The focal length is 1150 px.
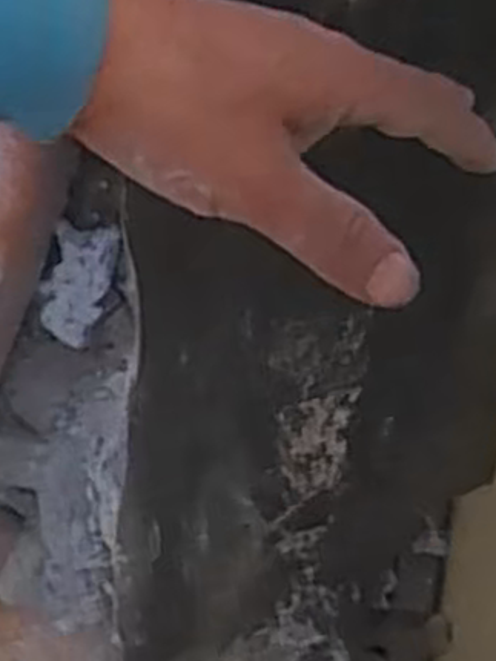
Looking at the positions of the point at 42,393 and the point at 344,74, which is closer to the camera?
the point at 344,74

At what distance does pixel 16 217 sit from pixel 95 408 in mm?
100

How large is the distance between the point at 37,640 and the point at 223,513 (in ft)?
0.534

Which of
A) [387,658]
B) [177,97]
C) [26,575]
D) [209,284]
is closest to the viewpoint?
[177,97]

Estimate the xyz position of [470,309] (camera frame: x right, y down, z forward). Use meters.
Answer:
(0.095, -0.010, 0.510)

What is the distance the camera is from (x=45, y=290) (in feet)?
1.726

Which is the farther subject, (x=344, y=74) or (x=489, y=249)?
(x=489, y=249)

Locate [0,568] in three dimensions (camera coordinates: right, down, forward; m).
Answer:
(-0.125, 0.120, 0.577)

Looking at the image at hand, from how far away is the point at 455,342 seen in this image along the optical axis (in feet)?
1.677

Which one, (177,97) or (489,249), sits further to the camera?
(489,249)

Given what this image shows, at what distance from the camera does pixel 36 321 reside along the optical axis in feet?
1.758

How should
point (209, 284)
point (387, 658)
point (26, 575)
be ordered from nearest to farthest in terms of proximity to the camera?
point (209, 284), point (26, 575), point (387, 658)

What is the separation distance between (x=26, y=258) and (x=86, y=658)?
220 millimetres

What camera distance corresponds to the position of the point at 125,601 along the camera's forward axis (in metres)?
0.508

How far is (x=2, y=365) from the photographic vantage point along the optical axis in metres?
0.543

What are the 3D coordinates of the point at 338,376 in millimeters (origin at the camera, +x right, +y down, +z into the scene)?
(38, 19, 495)

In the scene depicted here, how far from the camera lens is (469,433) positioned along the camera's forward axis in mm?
555

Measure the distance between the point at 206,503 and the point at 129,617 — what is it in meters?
0.070

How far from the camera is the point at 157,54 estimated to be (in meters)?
0.308

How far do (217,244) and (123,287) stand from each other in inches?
4.53

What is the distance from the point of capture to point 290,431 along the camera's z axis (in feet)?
1.628

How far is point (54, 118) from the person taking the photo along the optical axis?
0.313m

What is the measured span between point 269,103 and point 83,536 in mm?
281
